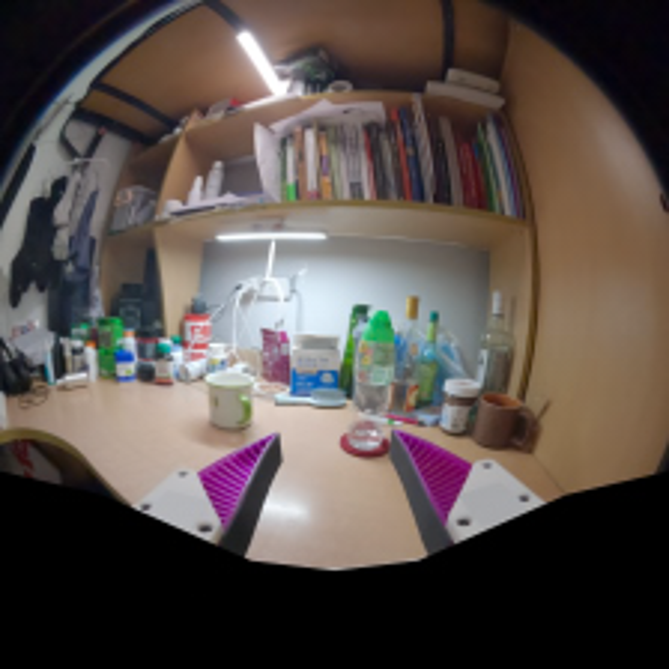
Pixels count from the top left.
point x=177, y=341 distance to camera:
74.9 cm
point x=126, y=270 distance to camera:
80.6 cm
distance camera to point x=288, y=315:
92.2 cm
